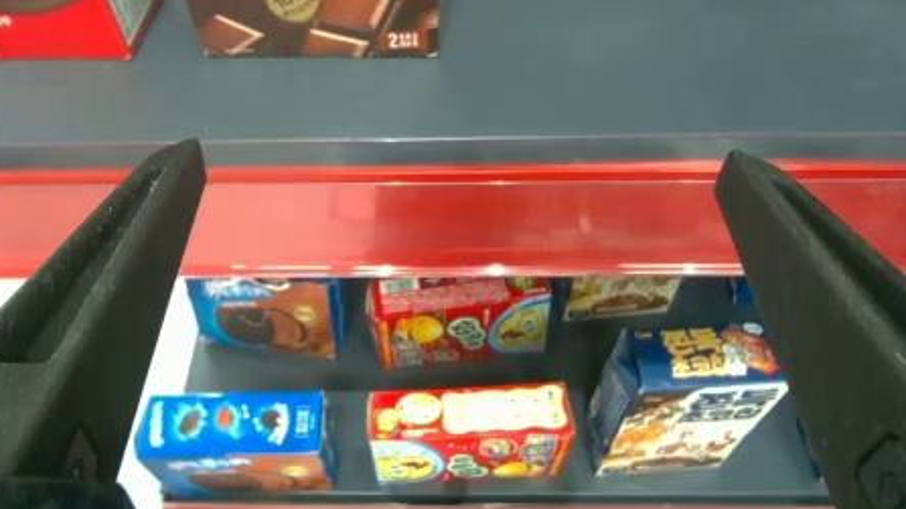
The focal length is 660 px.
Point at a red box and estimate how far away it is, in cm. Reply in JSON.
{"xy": [444, 321], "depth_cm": 52.6}
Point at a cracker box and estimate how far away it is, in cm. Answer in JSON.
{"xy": [491, 430], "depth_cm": 45.4}
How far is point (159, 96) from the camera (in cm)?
22.7
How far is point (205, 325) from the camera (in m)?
0.563
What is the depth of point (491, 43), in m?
0.241
